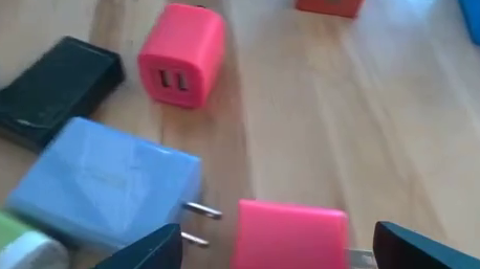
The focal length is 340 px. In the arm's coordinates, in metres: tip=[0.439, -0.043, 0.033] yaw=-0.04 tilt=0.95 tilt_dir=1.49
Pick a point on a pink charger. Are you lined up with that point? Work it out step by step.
Pink charger: at (289, 251)
Going straight down, the gripper lands at: (280, 247)
Offset right in the image ≈ 0.003 m
Offset up in the image ≈ -0.002 m
Image right, in the arm's axes = (cos(yaw), sin(yaw)) = (cos(-0.04), sin(-0.04)) = (0.999, -0.040)
Image up, in the arm's axes = (-sin(yaw), cos(yaw)) = (0.040, 0.999)
Move = offset right · image right + offset up · image up = 0.003 · (0.999, -0.040) + (-0.002) · (0.040, 0.999) = (0.003, -0.002) m
Goal = tip + move = (0.439, -0.043) + (0.003, -0.002) = (0.442, -0.045) m
Length of the move = √(0.003² + (-0.002)²) = 0.004 m
Lined up (within 0.02 m)? 0.004 < 0.02, so yes
